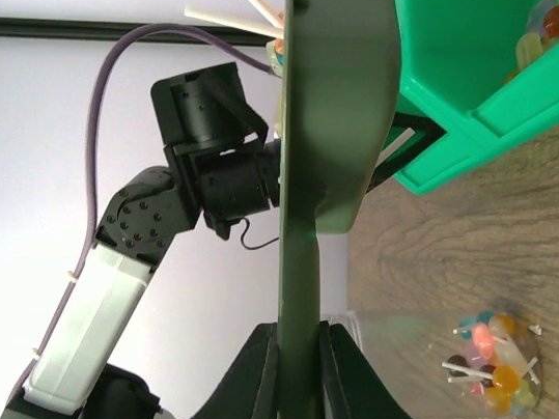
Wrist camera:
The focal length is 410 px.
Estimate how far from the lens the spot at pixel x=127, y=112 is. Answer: The camera is 81.6 cm from the spot at pixel x=127, y=112.
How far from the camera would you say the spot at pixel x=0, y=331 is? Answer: It's roughly 78.8 cm from the lens.
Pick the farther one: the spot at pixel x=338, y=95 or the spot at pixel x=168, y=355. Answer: The spot at pixel x=168, y=355.
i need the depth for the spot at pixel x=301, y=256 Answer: It's 8.7 cm away.
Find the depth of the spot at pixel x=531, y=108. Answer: Its depth is about 18.4 cm.
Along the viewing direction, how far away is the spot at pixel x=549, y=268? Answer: Somewhere near 22.1 cm.
